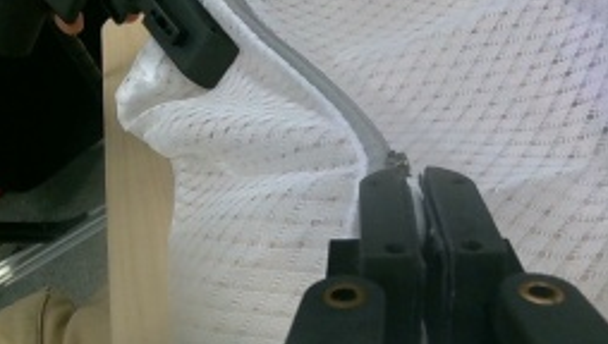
By my estimate, the point at (350, 342) is 6 centimeters from the camera.
The point at (53, 89) is at a depth of 116 centimeters.
The point at (286, 290) and the point at (424, 240) differ in depth, and the closer of them is the point at (424, 240).
By my estimate, the point at (65, 211) is 150 centimeters from the camera.
The point at (530, 51) sits 20 centimeters from the camera.
By my estimate, the point at (484, 134) is 20 centimeters from the camera.
The distance from the point at (484, 134) to the point at (530, 51) is 4 centimeters.
